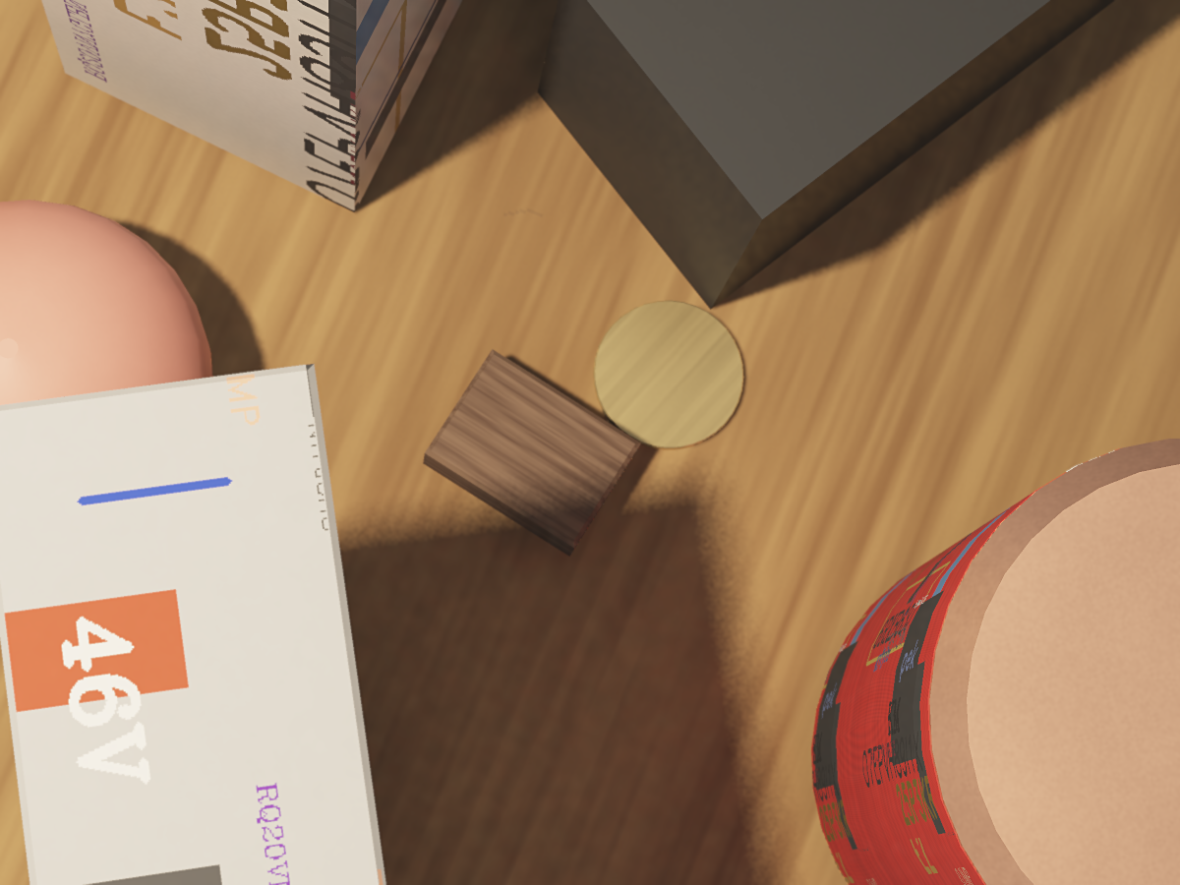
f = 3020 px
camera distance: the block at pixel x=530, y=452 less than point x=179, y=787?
No
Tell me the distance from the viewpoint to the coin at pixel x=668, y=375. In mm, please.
502 millimetres
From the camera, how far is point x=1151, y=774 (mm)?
388 millimetres
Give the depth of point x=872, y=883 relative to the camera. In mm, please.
466 millimetres
